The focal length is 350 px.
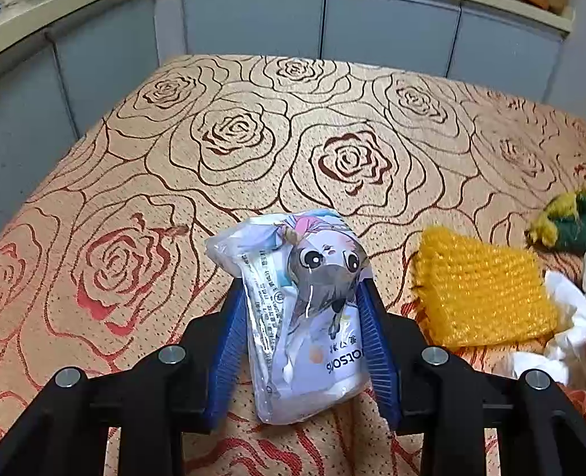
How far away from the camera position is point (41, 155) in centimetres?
42.9

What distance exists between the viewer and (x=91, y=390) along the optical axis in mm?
67

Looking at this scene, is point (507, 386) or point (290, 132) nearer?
point (507, 386)

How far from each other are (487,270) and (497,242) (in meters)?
0.055

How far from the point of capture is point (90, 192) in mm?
222

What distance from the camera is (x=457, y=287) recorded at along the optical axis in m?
0.151

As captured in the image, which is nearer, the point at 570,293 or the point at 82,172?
the point at 570,293

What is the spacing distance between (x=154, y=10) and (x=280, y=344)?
955 millimetres

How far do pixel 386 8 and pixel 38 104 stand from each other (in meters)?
0.802

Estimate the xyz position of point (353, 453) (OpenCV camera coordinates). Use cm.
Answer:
(2.4, 9.0, 12.5)

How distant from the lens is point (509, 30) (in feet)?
2.374

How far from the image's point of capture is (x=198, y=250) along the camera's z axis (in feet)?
0.636

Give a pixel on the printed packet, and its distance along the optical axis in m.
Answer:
(306, 316), 0.105 m

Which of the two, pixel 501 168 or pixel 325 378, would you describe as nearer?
pixel 325 378

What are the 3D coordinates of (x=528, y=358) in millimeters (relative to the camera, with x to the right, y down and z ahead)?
(108, 59, 131)

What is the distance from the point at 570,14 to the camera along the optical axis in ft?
2.103

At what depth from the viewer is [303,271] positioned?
4.29 inches

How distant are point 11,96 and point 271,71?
0.361m
